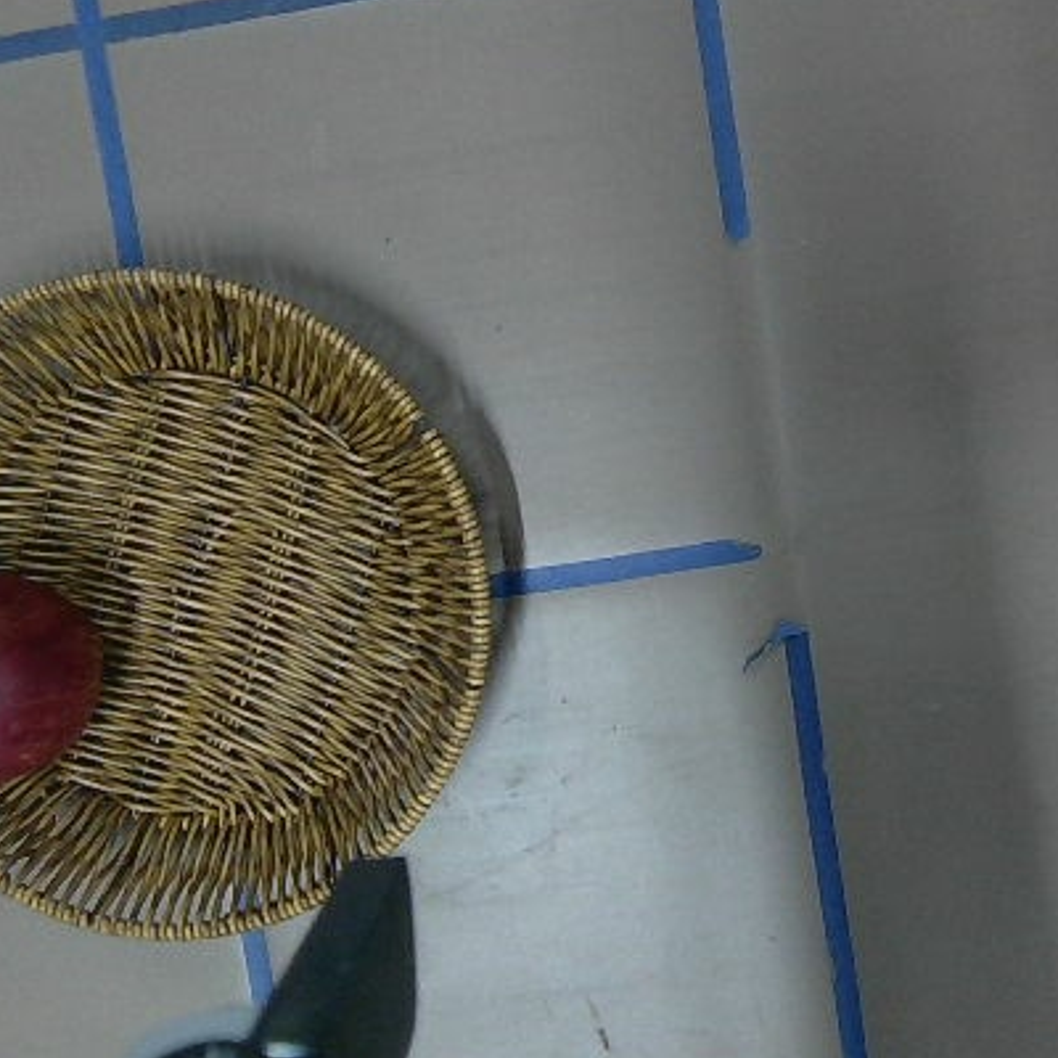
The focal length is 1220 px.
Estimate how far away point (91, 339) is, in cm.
46.4
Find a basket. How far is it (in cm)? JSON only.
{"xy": [167, 445], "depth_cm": 47.9}
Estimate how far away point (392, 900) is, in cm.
13.8
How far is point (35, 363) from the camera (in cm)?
46.6
